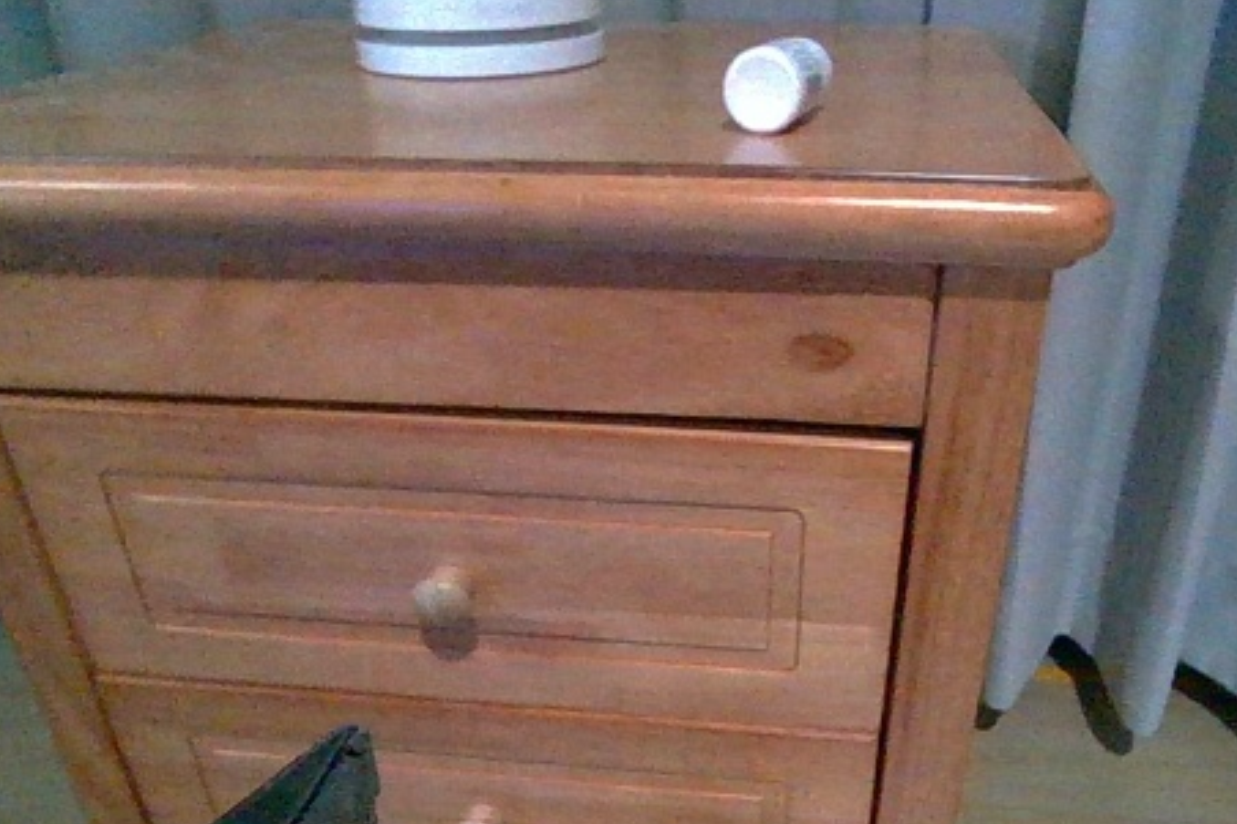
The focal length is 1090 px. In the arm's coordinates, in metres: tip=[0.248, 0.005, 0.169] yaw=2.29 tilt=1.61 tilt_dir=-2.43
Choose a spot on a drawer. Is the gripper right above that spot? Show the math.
Drawer: at (652, 573)
Going straight down, the gripper lands: below the picture
Gap right in the picture ≈ -0.042 m
Gap up in the picture ≈ 0.309 m
Picture right, in the arm's axes = (cos(yaw), sin(yaw)) = (cos(2.29), sin(2.29)) = (-0.659, 0.752)
Picture up, in the arm's axes = (-sin(yaw), cos(yaw)) = (-0.752, -0.659)
Move = gap right * picture right + gap up * picture up = -0.042 * (-0.659, 0.752) + 0.309 * (-0.752, -0.659) = (-0.205, -0.235) m
Target = tip + move = (0.248, 0.005) + (-0.205, -0.235) = (0.043, -0.230) m
Length of the move = sqrt((-0.205)^2 + (-0.235)^2) = 0.312 m
Lined up (within 0.02 m)? 0.312 >= 0.02, so no
